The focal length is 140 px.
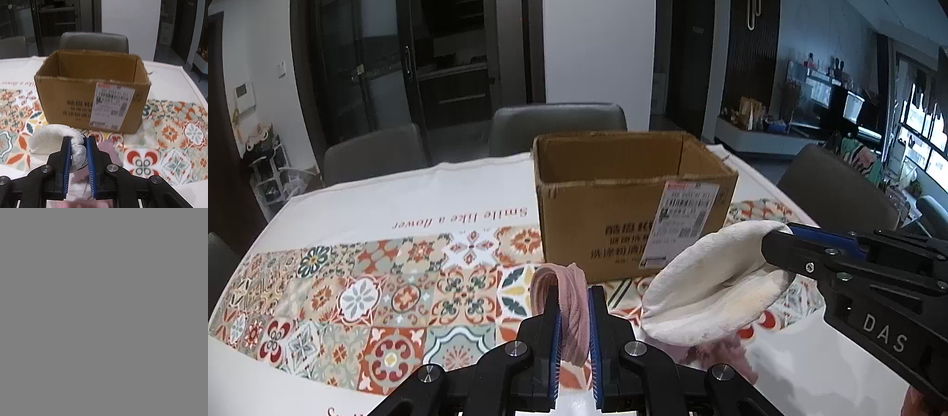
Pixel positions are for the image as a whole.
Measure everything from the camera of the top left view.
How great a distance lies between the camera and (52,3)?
2.850 meters

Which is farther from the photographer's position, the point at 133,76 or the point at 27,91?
the point at 27,91

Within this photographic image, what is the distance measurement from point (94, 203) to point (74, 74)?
1.118 ft

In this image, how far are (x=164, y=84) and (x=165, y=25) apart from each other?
320.7cm

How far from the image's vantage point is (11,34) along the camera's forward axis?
143.2 cm

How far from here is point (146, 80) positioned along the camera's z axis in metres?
0.280

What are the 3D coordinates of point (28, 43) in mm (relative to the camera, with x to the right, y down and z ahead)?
(-926, -785, 1538)

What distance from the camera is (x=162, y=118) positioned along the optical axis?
41.0 centimetres

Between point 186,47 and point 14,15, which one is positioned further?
point 186,47

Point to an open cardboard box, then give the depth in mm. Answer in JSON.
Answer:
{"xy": [92, 96], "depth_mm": 282}

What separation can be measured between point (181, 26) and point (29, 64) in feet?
10.584

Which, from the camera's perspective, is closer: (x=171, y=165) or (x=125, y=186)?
(x=125, y=186)

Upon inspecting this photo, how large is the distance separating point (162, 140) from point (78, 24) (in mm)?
1612

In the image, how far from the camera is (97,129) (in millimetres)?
354

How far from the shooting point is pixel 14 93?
1.491 feet

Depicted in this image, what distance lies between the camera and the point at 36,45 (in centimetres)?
157.8

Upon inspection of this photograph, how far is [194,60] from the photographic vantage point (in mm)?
2140

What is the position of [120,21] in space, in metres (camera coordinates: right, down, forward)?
(0.193, -0.800, 1.258)
